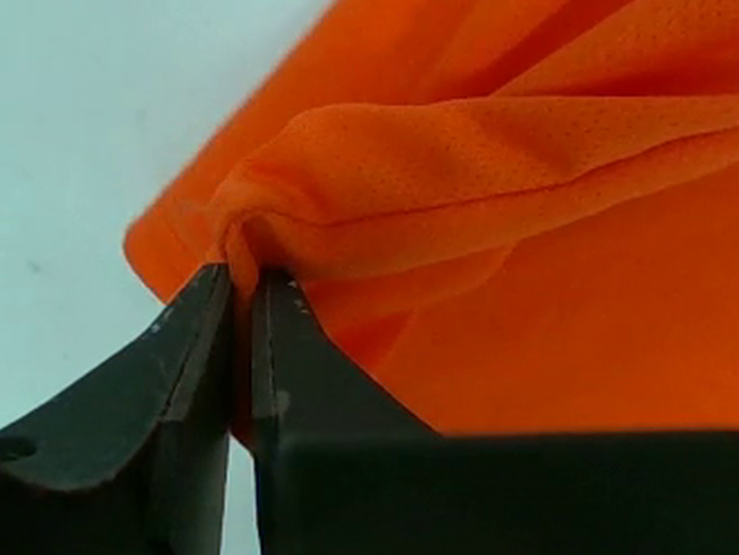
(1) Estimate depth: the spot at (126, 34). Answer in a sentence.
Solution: In this image, the depth of the spot at (126, 34) is roughly 18.4 cm.
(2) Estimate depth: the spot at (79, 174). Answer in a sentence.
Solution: In this image, the depth of the spot at (79, 174) is roughly 20.6 cm.
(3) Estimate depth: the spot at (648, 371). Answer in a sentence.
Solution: In this image, the depth of the spot at (648, 371) is roughly 16.1 cm.
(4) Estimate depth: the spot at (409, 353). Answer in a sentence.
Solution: In this image, the depth of the spot at (409, 353) is roughly 16.4 cm.
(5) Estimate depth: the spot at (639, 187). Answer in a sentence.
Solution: In this image, the depth of the spot at (639, 187) is roughly 13.7 cm.
